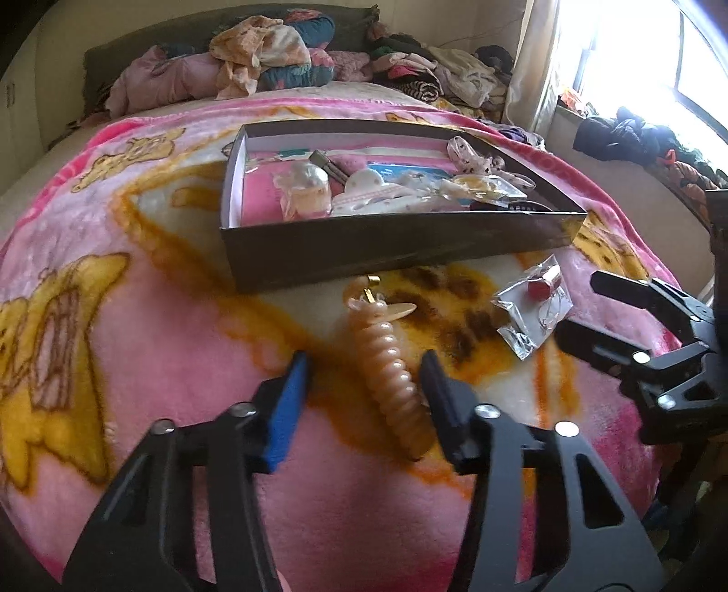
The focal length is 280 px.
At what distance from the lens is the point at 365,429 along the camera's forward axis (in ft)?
0.33

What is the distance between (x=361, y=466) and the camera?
0.09 meters

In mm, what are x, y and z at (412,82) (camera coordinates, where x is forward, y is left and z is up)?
(1249, -279, 1167)

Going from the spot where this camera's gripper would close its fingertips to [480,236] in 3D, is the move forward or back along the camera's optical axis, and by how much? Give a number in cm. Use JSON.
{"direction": "forward", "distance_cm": 3.3}

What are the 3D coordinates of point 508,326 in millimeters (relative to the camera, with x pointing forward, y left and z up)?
(140, -80, -20)

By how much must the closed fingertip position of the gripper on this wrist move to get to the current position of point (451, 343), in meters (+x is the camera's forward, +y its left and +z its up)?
(0.002, -0.044, 0.008)

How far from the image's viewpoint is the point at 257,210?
0.624 ft

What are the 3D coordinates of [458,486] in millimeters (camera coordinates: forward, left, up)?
(86, -37, -77)

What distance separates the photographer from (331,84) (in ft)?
3.42

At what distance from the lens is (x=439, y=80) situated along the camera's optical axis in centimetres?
128.9

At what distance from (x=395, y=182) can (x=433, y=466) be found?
21.3cm

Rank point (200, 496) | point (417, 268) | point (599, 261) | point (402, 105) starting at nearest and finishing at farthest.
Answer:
point (200, 496)
point (417, 268)
point (599, 261)
point (402, 105)

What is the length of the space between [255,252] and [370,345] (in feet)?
0.22

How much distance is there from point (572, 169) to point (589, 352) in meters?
0.51

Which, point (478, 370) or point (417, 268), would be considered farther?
point (417, 268)

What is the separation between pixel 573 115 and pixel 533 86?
31.3 centimetres

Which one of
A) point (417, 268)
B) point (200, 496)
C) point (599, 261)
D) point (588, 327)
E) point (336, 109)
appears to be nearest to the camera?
point (200, 496)

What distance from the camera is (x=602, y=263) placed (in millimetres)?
216

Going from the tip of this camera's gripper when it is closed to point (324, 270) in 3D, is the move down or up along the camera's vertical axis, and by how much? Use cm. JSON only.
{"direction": "up", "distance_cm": 4.5}

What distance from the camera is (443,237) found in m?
0.15

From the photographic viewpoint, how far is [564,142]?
1255 mm

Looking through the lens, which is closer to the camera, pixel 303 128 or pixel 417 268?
pixel 417 268

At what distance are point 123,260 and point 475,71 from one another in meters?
1.91

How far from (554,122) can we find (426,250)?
199.2cm

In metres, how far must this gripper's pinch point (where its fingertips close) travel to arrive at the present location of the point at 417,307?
0.04

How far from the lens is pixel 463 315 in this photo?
14.5cm

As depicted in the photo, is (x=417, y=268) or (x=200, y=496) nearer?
(x=200, y=496)
